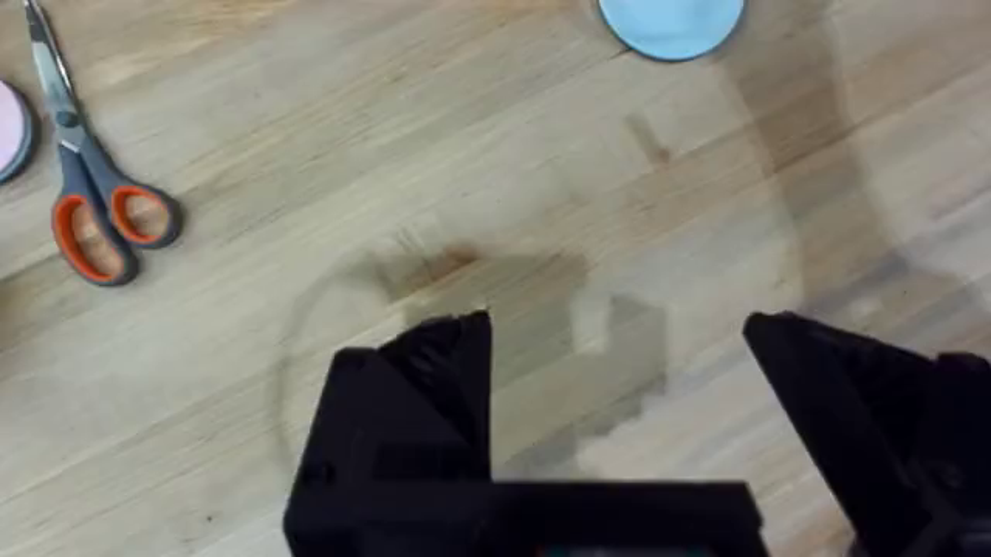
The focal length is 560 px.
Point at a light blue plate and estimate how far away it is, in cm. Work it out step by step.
Location: (672, 30)
Opposite edges: (613, 30), (731, 30)
Size in pixels = 731 - 613 = 118 px
Real size ≈ 9.1 cm
Depth = focal length × real size / size in pixels = 560 × 9.1 / 118 = 43.2 cm
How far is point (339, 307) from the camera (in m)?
0.41
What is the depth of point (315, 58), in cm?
41.5
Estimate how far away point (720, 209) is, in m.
0.43
